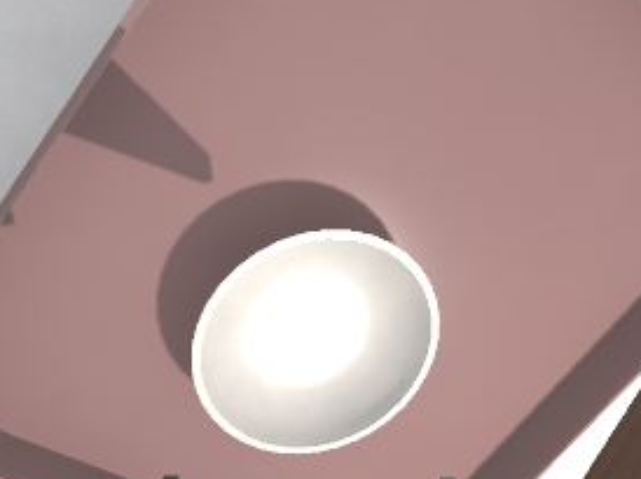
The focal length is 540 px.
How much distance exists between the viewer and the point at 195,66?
0.17m

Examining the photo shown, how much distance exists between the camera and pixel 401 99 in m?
0.19

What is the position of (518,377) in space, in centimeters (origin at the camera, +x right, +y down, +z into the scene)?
(9.1, 6.5, 24.7)

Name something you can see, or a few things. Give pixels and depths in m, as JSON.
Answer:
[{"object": "bowl", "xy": [314, 342], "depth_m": 0.206}, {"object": "tray", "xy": [398, 108], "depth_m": 0.189}]

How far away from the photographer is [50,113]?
163 millimetres

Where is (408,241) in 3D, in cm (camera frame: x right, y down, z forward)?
(3.3, 0.2, 20.7)

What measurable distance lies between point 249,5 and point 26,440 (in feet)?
0.55

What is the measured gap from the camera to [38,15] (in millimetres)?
154

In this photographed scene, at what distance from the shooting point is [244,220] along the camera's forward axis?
18.7cm

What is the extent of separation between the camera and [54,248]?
172 millimetres

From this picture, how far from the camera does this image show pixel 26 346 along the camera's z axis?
0.18m

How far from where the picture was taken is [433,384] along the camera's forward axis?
235 millimetres
